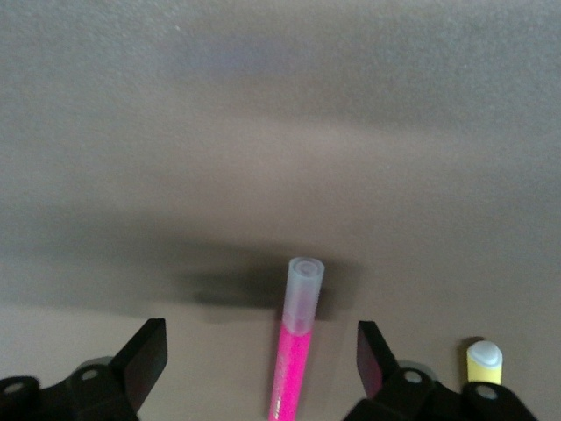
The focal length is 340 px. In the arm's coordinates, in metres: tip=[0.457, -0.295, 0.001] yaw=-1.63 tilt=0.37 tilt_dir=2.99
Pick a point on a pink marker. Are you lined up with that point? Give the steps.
Pink marker: at (294, 356)
Going straight down, the gripper lands at: (263, 328)
Gap right in the picture ≈ 0.016 m
Gap up in the picture ≈ -0.010 m
Picture right, in the arm's axes = (cos(yaw), sin(yaw)) = (cos(-1.63), sin(-1.63)) = (-0.059, -0.998)
Picture up, in the arm's axes = (-sin(yaw), cos(yaw)) = (0.998, -0.059)
Move = gap right * picture right + gap up * picture up = 0.016 * (-0.059, -0.998) + (-0.010) * (0.998, -0.059) = (-0.011, -0.015) m
Target = tip + move = (0.457, -0.295) + (-0.011, -0.015) = (0.446, -0.310) m
Length of the move = sqrt((-0.011)^2 + (-0.015)^2) = 0.019 m
Lined up (within 0.02 m)? 0.019 < 0.02, so yes
